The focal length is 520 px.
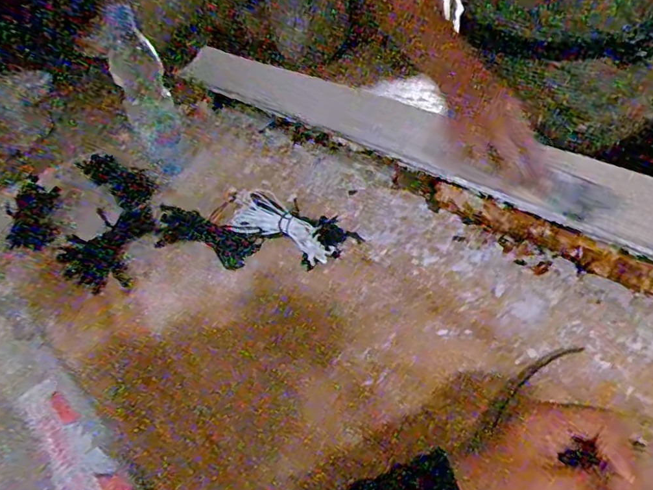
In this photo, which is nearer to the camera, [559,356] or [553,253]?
[559,356]

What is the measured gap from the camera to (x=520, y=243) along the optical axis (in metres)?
0.58

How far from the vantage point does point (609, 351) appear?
0.47m

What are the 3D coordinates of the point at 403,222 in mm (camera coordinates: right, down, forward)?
(96, -29, 645)

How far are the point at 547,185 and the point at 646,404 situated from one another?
0.24 metres

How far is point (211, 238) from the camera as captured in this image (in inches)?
24.41

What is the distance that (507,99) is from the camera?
1.870 ft

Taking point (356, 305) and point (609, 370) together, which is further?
point (356, 305)

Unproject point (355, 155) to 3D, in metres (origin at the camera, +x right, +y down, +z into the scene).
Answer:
(0.041, -0.129, 0.740)

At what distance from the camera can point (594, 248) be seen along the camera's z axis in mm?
541

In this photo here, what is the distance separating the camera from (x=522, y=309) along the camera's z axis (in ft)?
1.72

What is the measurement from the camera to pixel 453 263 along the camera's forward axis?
0.58 m

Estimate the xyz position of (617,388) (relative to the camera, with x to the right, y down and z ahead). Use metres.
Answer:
(0.253, 0.125, 0.446)

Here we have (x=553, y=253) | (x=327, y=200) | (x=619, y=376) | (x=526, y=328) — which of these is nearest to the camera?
(x=619, y=376)

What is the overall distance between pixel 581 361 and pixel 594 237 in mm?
145

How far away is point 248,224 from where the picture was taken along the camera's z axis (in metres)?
0.62

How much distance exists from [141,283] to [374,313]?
277 millimetres

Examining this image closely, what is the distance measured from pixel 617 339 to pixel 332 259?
0.980 ft

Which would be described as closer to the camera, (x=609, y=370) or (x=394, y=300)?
(x=609, y=370)

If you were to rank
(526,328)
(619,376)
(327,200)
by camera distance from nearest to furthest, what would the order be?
(619,376), (526,328), (327,200)

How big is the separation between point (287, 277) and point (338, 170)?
22.1cm

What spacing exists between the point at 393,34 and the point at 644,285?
1.215 feet

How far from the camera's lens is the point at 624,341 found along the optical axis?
48.3 cm
